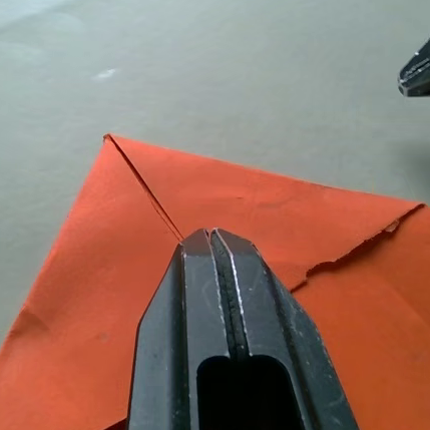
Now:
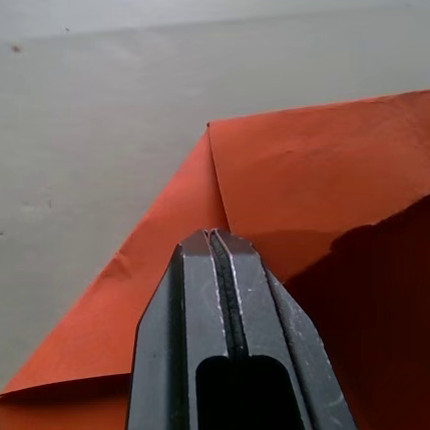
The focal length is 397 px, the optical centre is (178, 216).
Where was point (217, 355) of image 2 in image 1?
on the gripper
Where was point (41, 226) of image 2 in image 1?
out of view
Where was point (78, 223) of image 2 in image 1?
out of view
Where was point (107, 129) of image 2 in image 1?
out of view
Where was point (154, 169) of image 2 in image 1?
[53, 192]
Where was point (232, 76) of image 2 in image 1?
[154, 43]
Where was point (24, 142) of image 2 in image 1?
out of view
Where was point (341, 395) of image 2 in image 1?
on the gripper
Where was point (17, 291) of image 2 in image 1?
out of view
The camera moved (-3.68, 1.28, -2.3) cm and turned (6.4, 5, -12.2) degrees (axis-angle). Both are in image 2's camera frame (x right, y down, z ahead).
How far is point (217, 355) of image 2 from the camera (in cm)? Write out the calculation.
Same point in image 1: it moves with the camera, so can't triangulate
Depth ~ 5.8 cm
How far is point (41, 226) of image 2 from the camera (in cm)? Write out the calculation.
Same point in image 1: out of view, so can't triangulate
Depth ~ 10.6 cm
